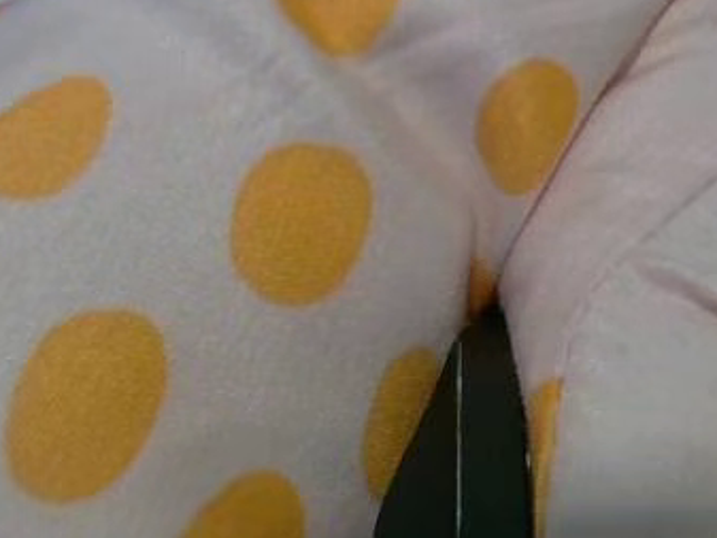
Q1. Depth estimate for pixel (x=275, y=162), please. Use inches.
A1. ~3.4 inches

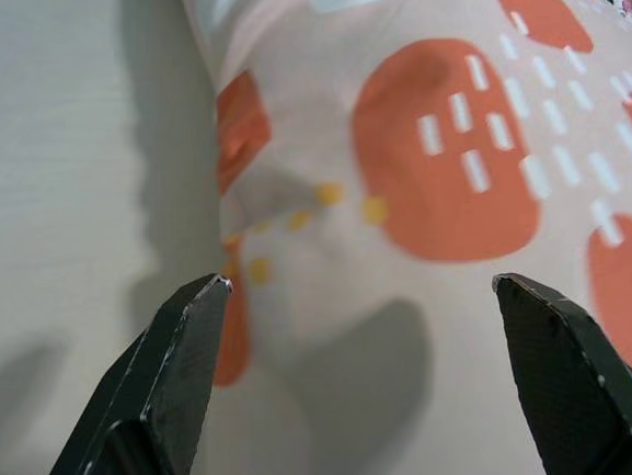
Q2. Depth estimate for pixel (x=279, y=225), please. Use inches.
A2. ~6.3 inches

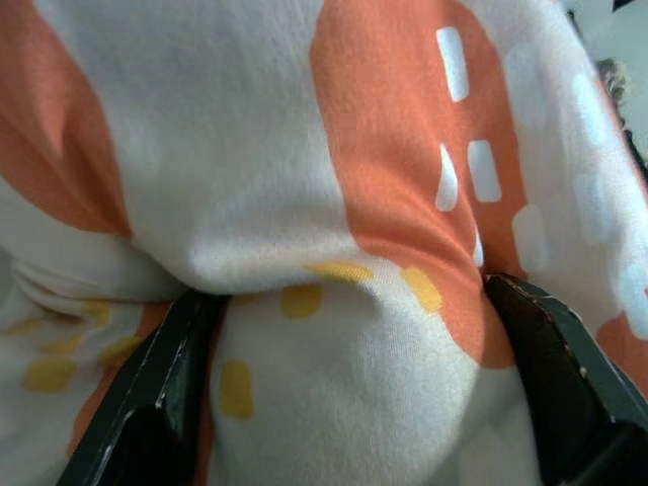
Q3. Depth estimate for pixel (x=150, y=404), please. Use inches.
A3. ~2.5 inches

